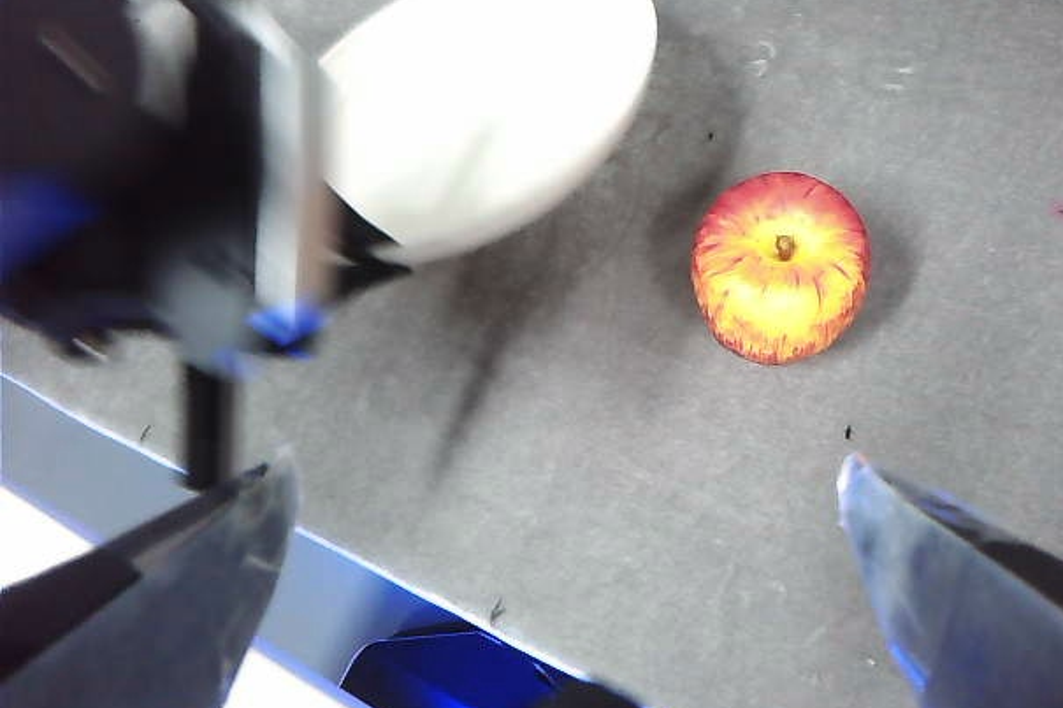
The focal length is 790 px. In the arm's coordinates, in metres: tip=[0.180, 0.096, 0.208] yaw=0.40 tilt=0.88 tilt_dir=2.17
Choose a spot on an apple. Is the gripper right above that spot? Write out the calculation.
Apple: pixel (782, 248)
Spot straight below the gripper: (690, 629)
Error right in the image ≈ 0.049 m
Error up in the image ≈ 0.126 m
Image right, in the arm's axes = (cos(yaw), sin(yaw)) = (cos(0.40), sin(0.40)) = (0.921, 0.389)
Image up, in the arm's axes = (-sin(yaw), cos(yaw)) = (-0.389, 0.921)
Move = error right × image right + error up × image up = 0.049 × (0.921, 0.389) + 0.126 × (-0.389, 0.921) = (-0.004, 0.135) m
Goal = tip + move = (0.180, 0.096) + (-0.004, 0.135) = (0.176, 0.231) m
Length of the move = √((-0.004)² + 0.135²) = 0.135 m
Lined up (within 0.02 m)? 0.135 ≥ 0.02, so no
